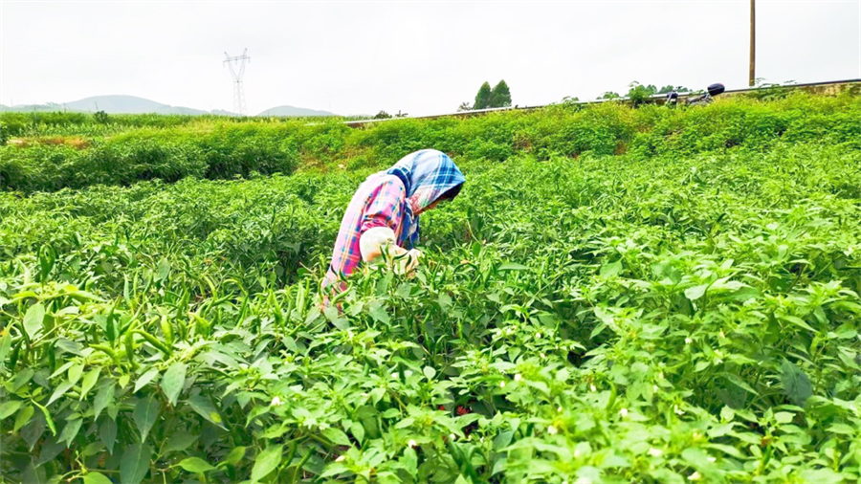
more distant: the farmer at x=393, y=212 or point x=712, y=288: The farmer at x=393, y=212
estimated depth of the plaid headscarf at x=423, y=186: 3.82 m
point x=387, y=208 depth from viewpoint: 3.58 m
